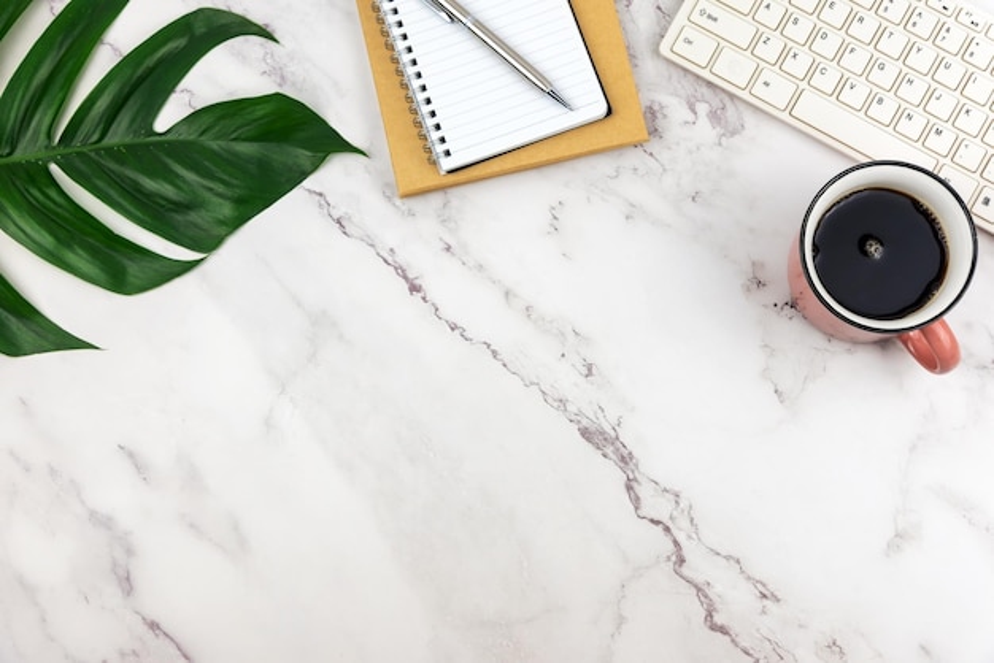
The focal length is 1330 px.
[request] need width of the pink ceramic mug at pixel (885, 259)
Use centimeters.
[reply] That'd be about 10.1cm.
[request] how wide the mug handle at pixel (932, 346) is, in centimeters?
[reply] Around 3.1cm, I'd say.
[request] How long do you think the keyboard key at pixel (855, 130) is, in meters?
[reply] About 0.085m, I think.
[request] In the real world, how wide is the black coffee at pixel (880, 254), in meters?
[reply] 0.070m, roughly.
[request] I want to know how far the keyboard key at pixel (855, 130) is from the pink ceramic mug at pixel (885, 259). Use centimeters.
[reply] approx 8.2cm
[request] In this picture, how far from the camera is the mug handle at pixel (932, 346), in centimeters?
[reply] Somewhere near 68.5cm.
